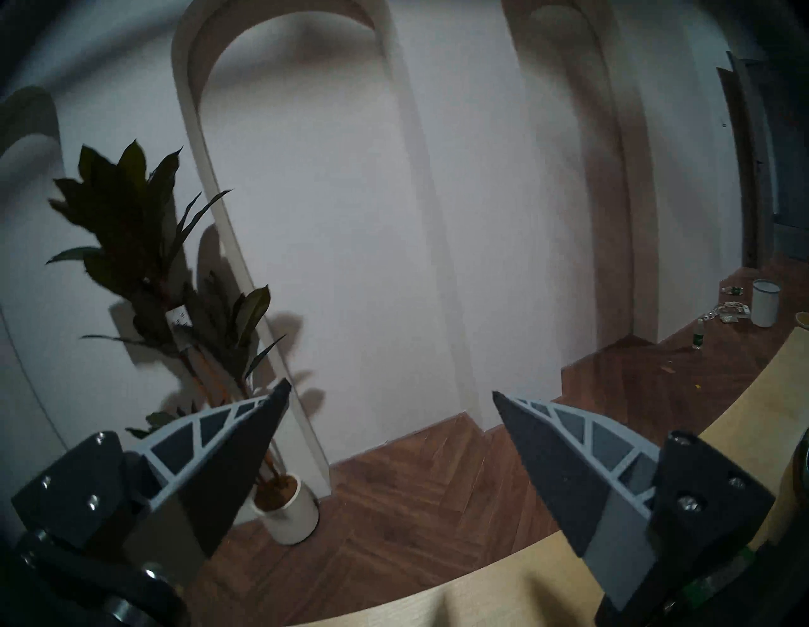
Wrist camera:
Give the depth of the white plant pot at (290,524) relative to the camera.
roughly 1116 mm
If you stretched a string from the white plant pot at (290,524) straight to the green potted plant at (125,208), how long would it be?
roughly 1225 mm
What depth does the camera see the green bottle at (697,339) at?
roughly 1553 mm
